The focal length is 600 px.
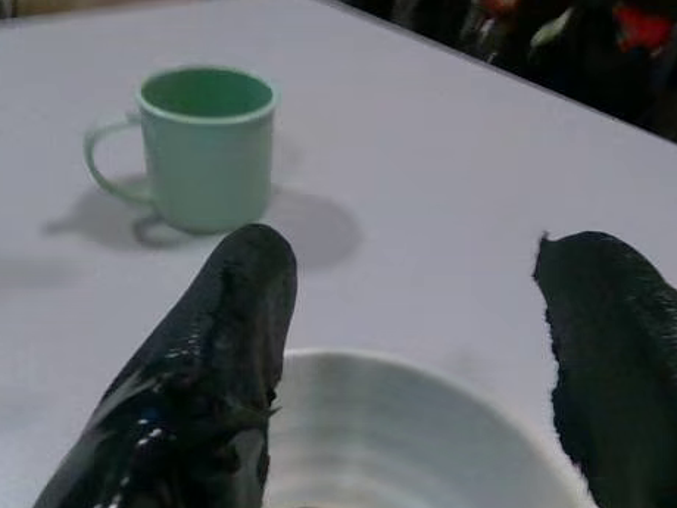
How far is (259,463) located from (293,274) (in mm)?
33

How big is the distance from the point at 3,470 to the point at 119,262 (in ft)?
0.403

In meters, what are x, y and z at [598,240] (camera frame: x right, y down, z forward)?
(0.038, -0.002, 0.085)

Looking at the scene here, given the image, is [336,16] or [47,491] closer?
[47,491]

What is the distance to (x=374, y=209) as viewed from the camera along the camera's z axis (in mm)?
398

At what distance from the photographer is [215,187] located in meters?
0.339

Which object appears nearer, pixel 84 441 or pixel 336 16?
pixel 84 441

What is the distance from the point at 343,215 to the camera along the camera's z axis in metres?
0.389

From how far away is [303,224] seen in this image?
0.379m

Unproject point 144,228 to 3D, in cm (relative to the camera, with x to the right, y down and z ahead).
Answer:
(-11.3, -1.5, 35.9)

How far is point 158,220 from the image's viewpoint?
365mm

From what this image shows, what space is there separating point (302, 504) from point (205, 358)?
16.9 cm

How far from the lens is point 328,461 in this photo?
0.218 metres

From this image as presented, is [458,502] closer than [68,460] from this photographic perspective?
No

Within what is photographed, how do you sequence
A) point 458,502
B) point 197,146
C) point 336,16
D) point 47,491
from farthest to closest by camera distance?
point 336,16 > point 197,146 > point 458,502 > point 47,491

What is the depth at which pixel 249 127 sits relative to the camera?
0.328m

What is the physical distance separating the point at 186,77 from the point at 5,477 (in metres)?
0.229

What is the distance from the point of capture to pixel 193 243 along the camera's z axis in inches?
13.92

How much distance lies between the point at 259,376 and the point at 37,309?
10.60 inches

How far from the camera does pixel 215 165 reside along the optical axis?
33.0cm

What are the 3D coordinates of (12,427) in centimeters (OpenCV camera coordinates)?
(-13.1, 7.0, 25.6)

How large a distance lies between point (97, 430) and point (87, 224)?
322 mm

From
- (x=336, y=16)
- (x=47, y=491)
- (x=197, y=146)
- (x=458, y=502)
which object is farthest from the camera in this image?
(x=336, y=16)
